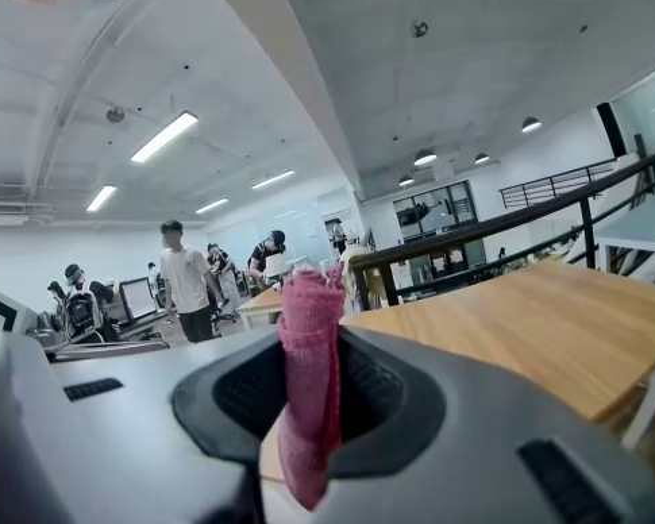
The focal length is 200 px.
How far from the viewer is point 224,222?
6073 mm

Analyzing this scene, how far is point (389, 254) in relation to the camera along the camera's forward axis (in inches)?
41.42

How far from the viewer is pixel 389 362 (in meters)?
0.08

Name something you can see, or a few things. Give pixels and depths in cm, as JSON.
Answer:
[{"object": "cloth", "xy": [311, 386], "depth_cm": 9.7}]

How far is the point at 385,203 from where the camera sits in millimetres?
6566

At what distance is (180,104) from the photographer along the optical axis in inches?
80.43

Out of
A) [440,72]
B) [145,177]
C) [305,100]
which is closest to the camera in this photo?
[305,100]

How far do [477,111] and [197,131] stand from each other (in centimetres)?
672.2

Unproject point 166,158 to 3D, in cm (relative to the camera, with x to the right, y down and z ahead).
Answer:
(-346.6, -209.9, 320.2)

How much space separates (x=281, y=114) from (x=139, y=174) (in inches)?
141.65

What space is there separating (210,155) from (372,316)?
477.7 centimetres

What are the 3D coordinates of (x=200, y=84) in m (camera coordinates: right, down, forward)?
(-1.798, -2.451, 1.849)

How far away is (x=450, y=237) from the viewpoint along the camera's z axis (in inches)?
37.82

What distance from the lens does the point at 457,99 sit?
3.27m

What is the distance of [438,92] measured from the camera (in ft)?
9.86

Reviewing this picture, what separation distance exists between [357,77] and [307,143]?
239.1 centimetres

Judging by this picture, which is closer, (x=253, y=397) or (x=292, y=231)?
(x=253, y=397)
